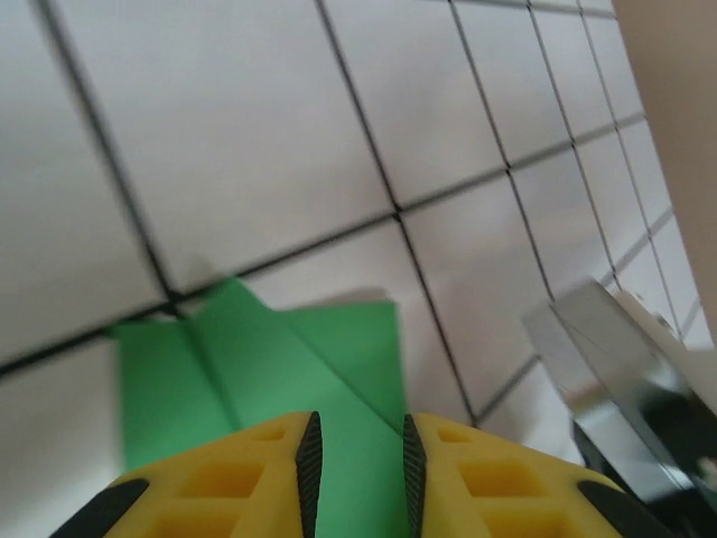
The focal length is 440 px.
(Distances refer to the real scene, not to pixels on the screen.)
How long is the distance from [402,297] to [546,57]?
0.24 meters

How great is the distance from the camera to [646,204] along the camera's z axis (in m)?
0.40

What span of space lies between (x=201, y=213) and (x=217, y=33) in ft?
0.21

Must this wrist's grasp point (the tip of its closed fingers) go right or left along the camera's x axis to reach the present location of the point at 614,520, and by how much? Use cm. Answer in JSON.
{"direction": "right", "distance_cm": 3.1}

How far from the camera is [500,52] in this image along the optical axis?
267 millimetres

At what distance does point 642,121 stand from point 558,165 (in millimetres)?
214

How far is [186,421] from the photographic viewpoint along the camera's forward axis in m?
0.12

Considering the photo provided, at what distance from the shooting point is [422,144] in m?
0.21

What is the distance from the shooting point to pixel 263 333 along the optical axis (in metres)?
0.14

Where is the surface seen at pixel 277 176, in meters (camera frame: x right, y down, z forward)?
(-0.027, -0.033, 0.153)

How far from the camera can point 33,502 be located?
0.10 m

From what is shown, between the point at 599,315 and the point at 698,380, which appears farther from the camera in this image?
the point at 599,315

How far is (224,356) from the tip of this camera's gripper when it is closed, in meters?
0.06

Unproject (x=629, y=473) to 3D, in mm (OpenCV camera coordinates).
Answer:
(64, 47, 103)

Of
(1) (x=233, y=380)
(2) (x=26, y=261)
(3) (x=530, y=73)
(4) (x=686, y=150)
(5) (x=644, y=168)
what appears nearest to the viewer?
(2) (x=26, y=261)

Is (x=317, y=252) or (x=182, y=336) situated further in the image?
(x=317, y=252)

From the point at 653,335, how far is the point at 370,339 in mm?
92

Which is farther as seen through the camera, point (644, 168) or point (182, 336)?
point (644, 168)

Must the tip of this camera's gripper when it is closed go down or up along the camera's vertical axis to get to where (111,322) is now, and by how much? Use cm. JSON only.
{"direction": "up", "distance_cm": 2.1}

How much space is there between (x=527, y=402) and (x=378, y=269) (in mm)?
117

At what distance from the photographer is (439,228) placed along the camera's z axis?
0.668 ft

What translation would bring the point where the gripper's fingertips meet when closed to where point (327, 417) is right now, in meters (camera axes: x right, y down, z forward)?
(-0.011, 0.015, 0.054)

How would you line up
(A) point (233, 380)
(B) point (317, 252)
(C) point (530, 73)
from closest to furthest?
1. (A) point (233, 380)
2. (B) point (317, 252)
3. (C) point (530, 73)

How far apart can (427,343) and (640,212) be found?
305mm

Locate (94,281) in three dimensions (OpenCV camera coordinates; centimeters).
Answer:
(-6.7, 0.3, 11.2)

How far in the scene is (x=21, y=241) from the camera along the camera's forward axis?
0.10m

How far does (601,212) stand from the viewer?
1.076 feet
